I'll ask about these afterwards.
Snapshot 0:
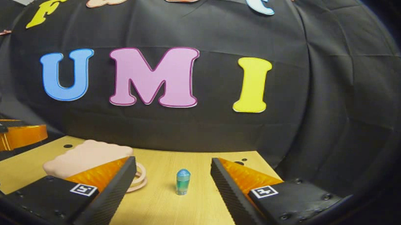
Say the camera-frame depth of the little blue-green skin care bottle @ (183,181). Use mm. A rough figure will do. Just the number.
412
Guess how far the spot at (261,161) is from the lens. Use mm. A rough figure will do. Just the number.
713
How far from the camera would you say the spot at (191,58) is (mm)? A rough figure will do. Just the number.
619
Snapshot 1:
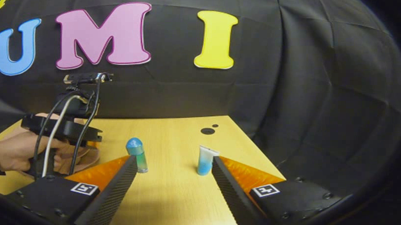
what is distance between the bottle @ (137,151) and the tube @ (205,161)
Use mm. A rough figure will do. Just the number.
159
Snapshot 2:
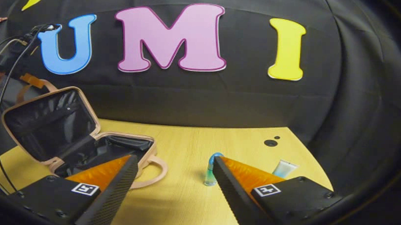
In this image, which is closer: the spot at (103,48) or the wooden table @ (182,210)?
wooden table @ (182,210)
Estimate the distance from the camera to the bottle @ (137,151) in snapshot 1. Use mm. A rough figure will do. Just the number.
324
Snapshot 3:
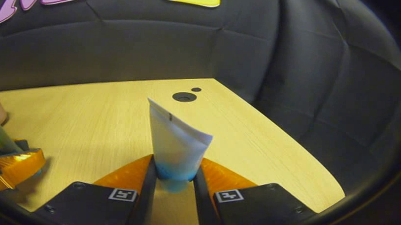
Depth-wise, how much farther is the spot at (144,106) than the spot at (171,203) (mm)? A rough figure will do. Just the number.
170
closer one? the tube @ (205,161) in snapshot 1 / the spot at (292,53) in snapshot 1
tube @ (205,161) in snapshot 1
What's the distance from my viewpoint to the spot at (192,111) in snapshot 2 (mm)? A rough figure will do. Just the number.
605
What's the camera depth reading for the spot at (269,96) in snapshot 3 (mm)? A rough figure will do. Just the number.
633
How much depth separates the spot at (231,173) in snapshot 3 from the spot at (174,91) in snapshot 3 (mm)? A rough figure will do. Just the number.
273
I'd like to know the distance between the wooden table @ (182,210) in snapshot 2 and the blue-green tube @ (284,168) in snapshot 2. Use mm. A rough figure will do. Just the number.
253
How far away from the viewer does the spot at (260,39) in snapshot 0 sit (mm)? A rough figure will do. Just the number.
656
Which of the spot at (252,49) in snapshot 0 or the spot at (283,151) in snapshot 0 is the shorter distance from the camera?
spot at (252,49) in snapshot 0
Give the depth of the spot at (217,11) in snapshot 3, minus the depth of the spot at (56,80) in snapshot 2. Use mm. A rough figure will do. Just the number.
-109
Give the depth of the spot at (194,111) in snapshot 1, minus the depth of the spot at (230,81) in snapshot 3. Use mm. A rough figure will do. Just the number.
135
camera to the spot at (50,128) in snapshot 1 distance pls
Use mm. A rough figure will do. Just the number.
162
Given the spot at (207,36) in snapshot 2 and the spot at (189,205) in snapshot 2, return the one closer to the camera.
spot at (189,205) in snapshot 2
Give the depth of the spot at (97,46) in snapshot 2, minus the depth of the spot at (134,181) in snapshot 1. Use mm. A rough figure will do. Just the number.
109
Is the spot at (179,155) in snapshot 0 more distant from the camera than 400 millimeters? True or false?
True
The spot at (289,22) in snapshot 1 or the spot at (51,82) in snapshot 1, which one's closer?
spot at (51,82) in snapshot 1
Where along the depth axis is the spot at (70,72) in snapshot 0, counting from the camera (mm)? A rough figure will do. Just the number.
520
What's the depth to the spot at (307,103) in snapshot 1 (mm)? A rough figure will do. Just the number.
669
